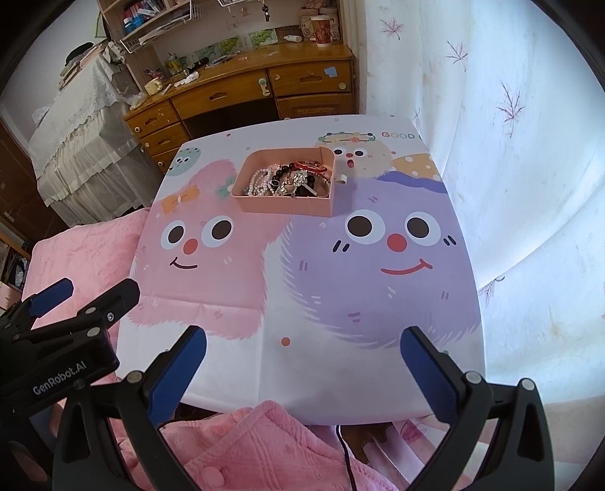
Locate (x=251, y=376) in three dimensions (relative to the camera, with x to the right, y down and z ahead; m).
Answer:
(-0.074, 0.167, 0.296)

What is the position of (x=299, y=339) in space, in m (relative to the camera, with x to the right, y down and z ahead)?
(-0.006, 0.111, 0.310)

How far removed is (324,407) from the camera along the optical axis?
0.266 m

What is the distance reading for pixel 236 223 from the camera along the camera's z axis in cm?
41.0

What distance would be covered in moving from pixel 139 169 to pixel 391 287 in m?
1.523

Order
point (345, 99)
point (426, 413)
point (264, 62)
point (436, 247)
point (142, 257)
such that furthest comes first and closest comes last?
point (345, 99) → point (264, 62) → point (142, 257) → point (436, 247) → point (426, 413)

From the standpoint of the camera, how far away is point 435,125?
35.6 cm

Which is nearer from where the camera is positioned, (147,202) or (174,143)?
(174,143)

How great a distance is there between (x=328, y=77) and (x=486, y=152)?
799 mm

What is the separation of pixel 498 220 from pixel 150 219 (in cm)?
67.7

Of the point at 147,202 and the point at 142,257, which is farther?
the point at 147,202

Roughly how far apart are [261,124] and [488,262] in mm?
610

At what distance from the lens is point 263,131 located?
530 millimetres

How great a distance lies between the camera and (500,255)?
0.231 m

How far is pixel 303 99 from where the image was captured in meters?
0.834

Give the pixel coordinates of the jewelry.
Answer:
(289,181)

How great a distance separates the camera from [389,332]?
0.295m

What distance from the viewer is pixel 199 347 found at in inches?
3.94
